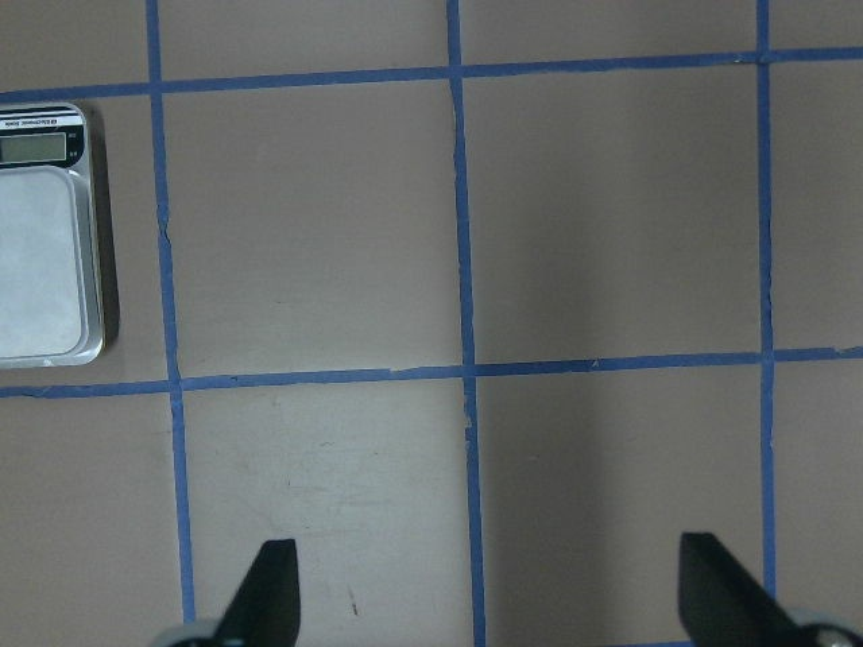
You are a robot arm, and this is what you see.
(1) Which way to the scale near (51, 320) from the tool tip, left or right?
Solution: Left
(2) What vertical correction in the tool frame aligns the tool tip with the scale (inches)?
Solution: Up: 1.0 inches
